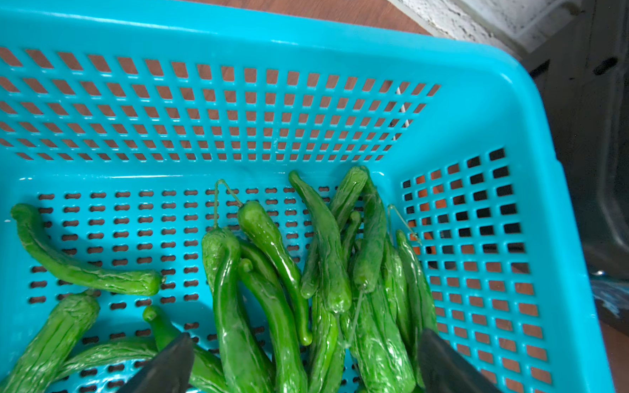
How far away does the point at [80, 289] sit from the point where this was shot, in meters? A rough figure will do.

0.15 m

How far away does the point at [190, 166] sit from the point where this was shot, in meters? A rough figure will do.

0.18 m

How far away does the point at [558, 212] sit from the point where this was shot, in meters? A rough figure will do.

0.13 m

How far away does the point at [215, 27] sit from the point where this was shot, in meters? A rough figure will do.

0.10 m

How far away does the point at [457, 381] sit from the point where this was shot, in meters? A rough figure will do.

0.07 m

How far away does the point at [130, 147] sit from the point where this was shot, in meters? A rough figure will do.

0.15 m

